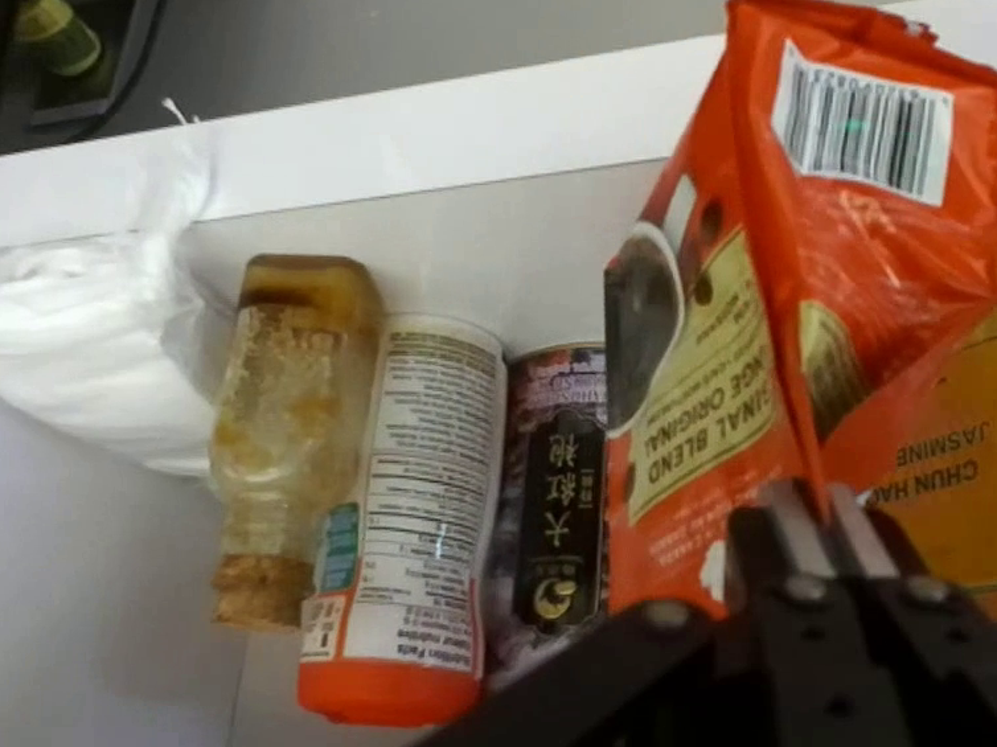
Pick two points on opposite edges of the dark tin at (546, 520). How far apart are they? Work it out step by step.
Actual size ~ 11.0 cm
Edges: (546, 348), (546, 641)
Size in pixels = 641 - 348 = 293 px
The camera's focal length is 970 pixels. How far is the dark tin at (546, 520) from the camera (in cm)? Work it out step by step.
Distance from the camera = focal length * actual size / size in pixels = 970 * 11.0 / 293 = 36.4 cm
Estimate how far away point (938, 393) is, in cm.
32.5
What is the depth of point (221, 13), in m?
0.616
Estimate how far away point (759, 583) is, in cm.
13.5
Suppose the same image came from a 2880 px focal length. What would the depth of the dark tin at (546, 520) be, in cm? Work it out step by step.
Distance from the camera = focal length * actual size / size in pixels = 2880 * 11.0 / 293 = 108.1 cm
